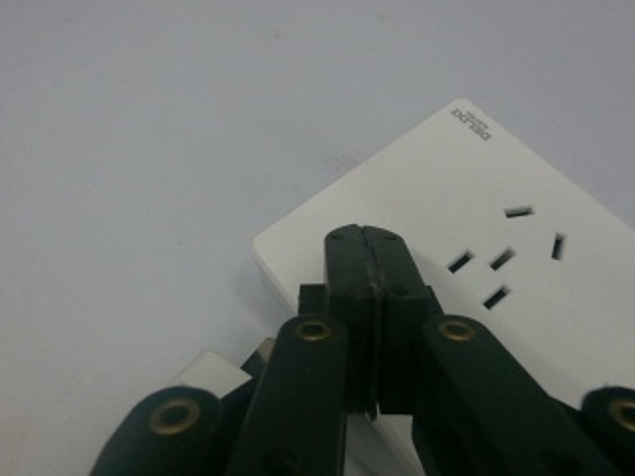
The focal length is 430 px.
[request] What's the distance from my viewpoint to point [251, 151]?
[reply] 168 mm
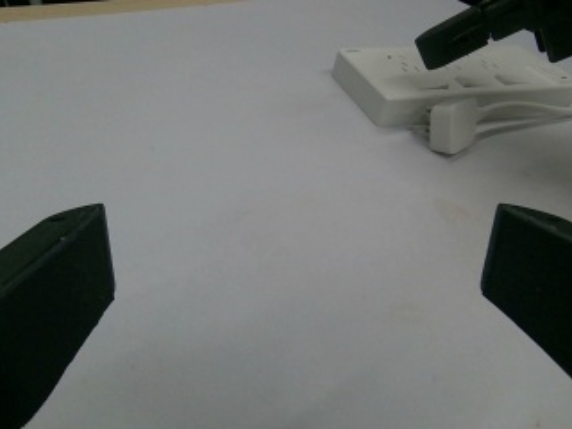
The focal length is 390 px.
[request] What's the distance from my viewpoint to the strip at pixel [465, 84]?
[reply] 325 mm
